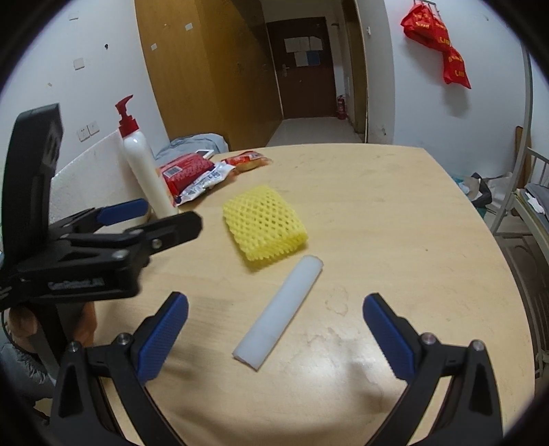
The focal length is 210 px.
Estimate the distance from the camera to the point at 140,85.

about 112 centimetres

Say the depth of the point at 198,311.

about 18 centimetres

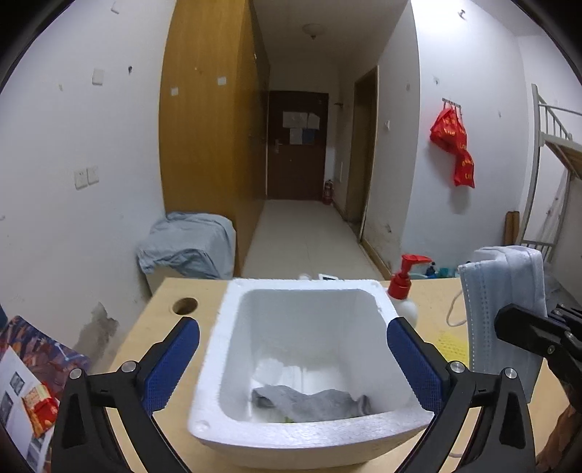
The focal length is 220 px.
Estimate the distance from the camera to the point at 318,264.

about 210 centimetres

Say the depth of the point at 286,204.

about 381 centimetres

